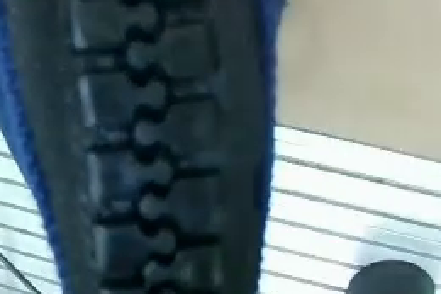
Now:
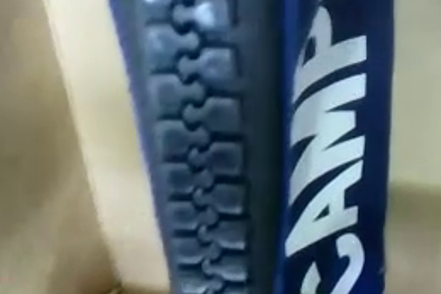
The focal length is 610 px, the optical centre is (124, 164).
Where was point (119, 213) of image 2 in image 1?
out of view
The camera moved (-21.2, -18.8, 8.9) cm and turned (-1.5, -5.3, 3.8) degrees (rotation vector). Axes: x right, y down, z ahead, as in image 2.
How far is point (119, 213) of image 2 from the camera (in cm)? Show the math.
Same point in image 1: out of view, so can't triangulate
Depth by eye ≈ 25.2 cm
